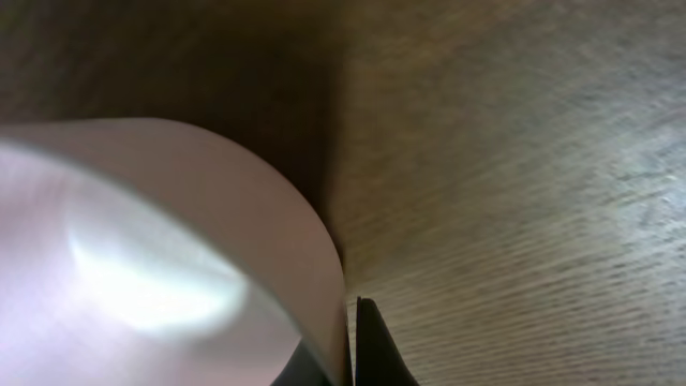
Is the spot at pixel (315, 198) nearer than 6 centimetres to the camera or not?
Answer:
No
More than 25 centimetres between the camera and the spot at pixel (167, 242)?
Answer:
No
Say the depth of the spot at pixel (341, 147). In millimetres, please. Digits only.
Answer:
89
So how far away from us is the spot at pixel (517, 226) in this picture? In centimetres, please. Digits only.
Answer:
8.9
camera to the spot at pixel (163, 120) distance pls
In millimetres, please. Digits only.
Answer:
93
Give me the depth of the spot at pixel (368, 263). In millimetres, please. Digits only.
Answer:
105
